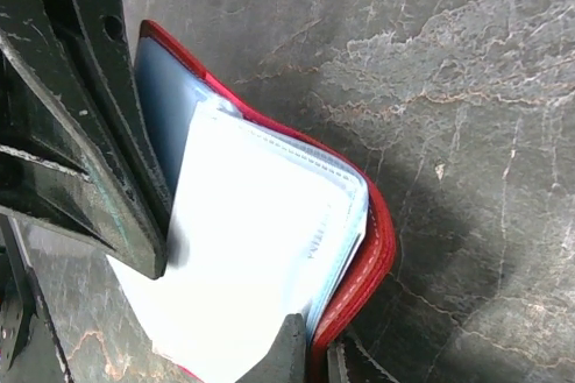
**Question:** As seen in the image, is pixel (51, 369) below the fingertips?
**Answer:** Yes.

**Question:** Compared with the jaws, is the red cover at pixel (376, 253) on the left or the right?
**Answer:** Right, that's it.

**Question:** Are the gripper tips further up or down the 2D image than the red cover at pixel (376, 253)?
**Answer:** In the 2D image, the gripper tips appear further down.

